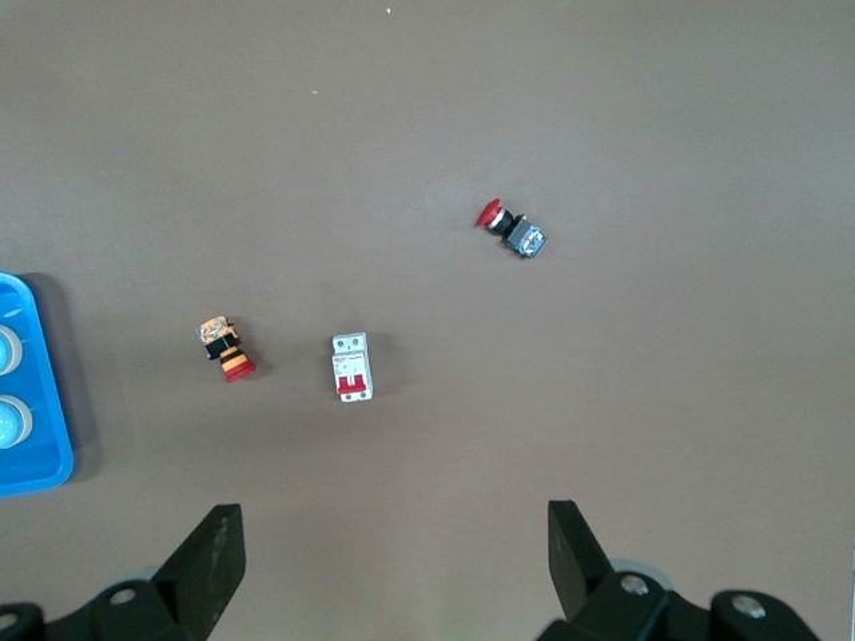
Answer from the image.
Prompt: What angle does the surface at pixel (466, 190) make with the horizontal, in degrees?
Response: 0 degrees

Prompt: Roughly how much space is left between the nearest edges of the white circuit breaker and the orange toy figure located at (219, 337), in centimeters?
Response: 9.9 centimetres

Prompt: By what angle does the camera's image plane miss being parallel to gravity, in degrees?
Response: 83 degrees

